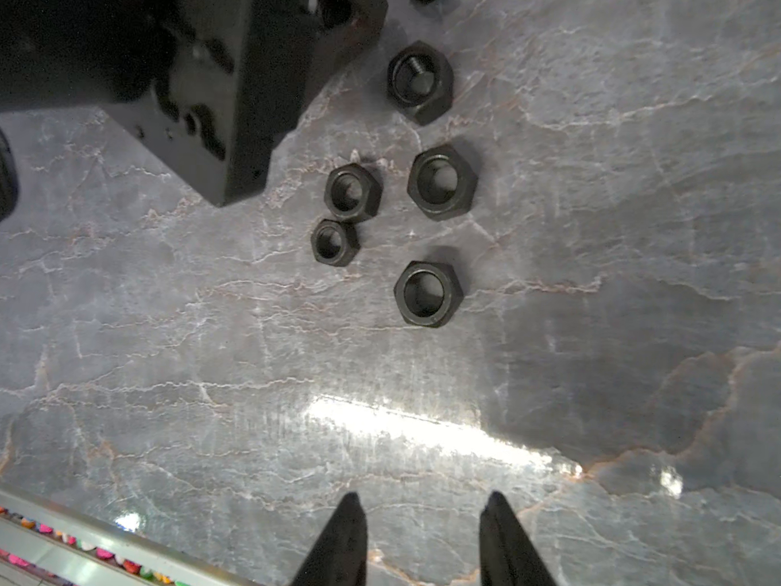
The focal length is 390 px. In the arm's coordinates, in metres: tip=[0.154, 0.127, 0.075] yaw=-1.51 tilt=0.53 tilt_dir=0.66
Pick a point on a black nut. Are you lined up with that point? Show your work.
Black nut: at (425, 289)
Going straight down, the gripper lands at: (469, 430)
Gap right in the image ≈ -0.019 m
Gap up in the image ≈ 0.053 m
Image right, in the arm's axes = (cos(yaw), sin(yaw)) = (cos(-1.51), sin(-1.51)) = (0.061, -0.998)
Image up, in the arm's axes = (-sin(yaw), cos(yaw)) = (0.998, 0.061)
Move = gap right · image right + gap up · image up = -0.019 · (0.061, -0.998) + 0.053 · (0.998, 0.061) = (0.052, 0.022) m
Goal = tip + move = (0.154, 0.127) + (0.052, 0.022) = (0.206, 0.149) m
Distance to move = √(0.052² + 0.022²) = 0.056 m
Lined up (within 0.02 m)? 0.056 ≥ 0.02, so no
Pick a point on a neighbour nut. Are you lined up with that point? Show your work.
Neighbour nut: at (353, 188)
Going straight down, the gripper lands at: (469, 430)
Gap right in the image ≈ -0.051 m
Gap up in the image ≈ 0.094 m
Image right, in the arm's axes = (cos(yaw), sin(yaw)) = (cos(-1.51), sin(-1.51)) = (0.061, -0.998)
Image up, in the arm's axes = (-sin(yaw), cos(yaw)) = (0.998, 0.061)
Move = gap right · image right + gap up · image up = -0.051 · (0.061, -0.998) + 0.094 · (0.998, 0.061) = (0.091, 0.057) m
Goal = tip + move = (0.154, 0.127) + (0.091, 0.057) = (0.245, 0.184) m
Distance to move = √(0.091² + 0.057²) = 0.107 m
Lined up (within 0.02 m)? 0.107 ≥ 0.02, so no
